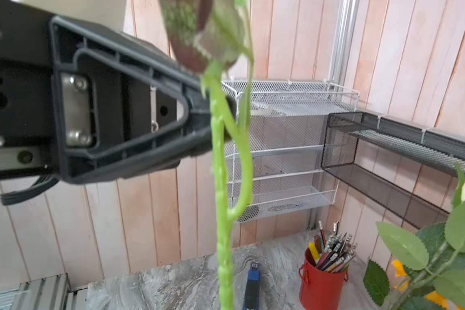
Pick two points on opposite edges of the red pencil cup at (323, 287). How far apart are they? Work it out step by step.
True size ~ 8.9 cm
Endpoints: (301, 278), (340, 294)
Size in the image = sqrt((340 - 301)**2 + (294 - 278)**2) = 42 px
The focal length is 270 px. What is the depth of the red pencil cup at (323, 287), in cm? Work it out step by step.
Depth = focal length * true size / size in the image = 270 * 8.9 / 42 = 57.2 cm
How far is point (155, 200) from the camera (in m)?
0.700
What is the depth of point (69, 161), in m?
0.118
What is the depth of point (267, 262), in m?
0.754
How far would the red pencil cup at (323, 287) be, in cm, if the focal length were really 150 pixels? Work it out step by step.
Depth = focal length * true size / size in the image = 150 * 8.9 / 42 = 31.8 cm
